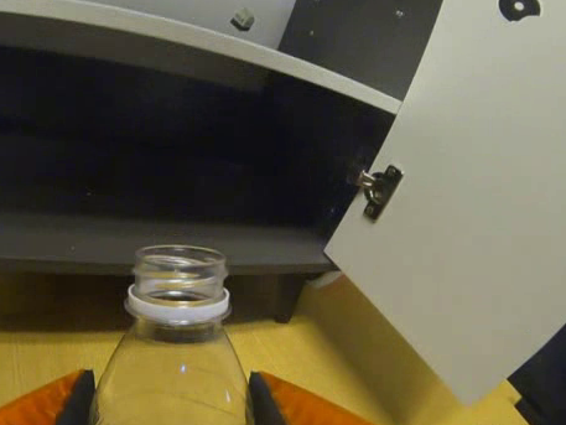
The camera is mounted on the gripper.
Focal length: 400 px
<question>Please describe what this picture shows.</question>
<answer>A clear, uncapped plastic bottle is held between orange-and-black gripper fingers in front of a dark-interior cabinet with an open white door, above a yellowish wood-look floor.</answer>
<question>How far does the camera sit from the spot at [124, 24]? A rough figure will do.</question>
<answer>Approximately 19 cm.</answer>
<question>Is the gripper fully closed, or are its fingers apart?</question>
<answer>The gripper's fingers are apart, with a bottle between them.</answer>
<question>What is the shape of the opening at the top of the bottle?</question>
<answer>Round</answer>
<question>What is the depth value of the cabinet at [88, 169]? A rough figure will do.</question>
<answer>Approximately 36 cm.</answer>
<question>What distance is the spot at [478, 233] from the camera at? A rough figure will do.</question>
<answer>Approximately 28 cm.</answer>
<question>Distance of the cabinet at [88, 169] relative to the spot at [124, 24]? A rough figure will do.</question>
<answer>Approximately 22 cm.</answer>
